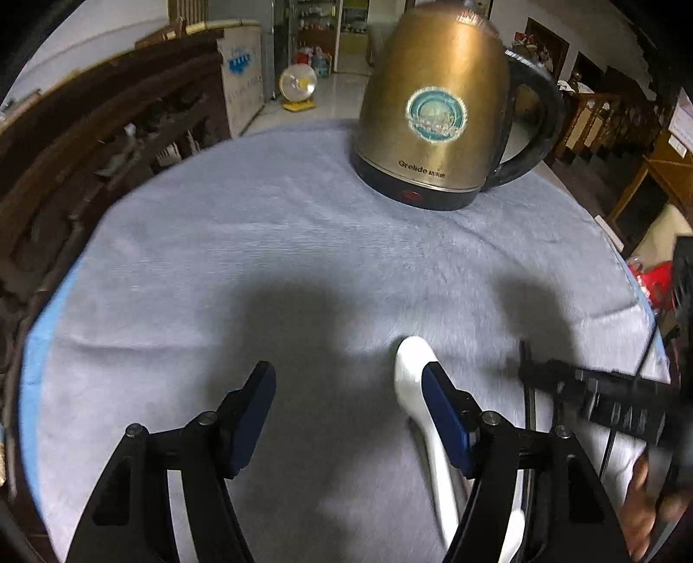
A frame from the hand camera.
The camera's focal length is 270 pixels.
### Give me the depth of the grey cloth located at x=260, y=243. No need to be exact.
19 centimetres

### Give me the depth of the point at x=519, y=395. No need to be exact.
14 centimetres

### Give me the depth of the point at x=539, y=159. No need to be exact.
20 centimetres

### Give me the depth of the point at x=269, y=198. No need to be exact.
22 centimetres

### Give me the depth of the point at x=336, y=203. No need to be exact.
22 centimetres

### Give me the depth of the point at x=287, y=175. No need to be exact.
25 centimetres

